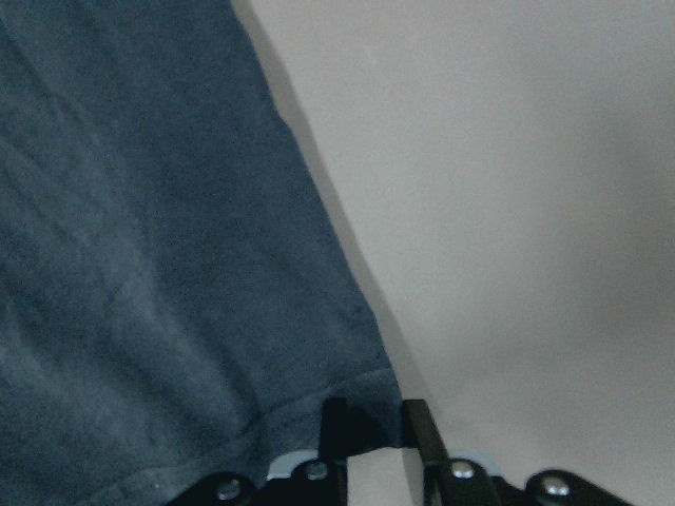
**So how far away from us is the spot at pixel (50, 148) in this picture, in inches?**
In camera coordinates, the spot at pixel (50, 148) has a depth of 5.9 inches.

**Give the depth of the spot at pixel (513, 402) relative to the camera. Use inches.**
The spot at pixel (513, 402) lies at roughly 6.6 inches from the camera.

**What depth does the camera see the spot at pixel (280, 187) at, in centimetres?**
The spot at pixel (280, 187) is at a depth of 15.5 centimetres.

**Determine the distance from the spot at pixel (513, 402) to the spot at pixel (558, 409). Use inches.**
The real-world distance between the spot at pixel (513, 402) and the spot at pixel (558, 409) is approximately 0.6 inches.

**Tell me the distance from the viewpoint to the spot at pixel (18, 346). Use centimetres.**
The depth of the spot at pixel (18, 346) is 15.1 centimetres.

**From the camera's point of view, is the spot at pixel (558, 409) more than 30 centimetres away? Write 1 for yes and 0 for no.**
0

